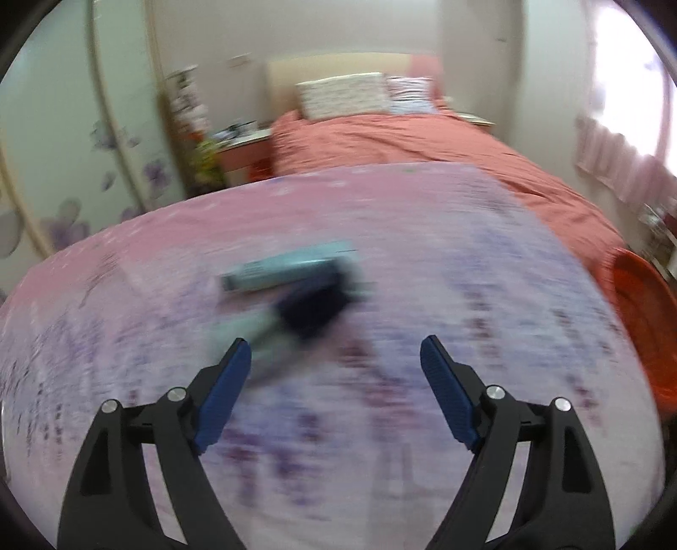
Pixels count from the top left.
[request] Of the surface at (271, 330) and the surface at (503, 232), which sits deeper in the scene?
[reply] the surface at (503, 232)
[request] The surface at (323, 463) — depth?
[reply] 11.6cm
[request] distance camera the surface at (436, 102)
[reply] 177.1cm
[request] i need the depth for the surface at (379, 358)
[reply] 16.1cm
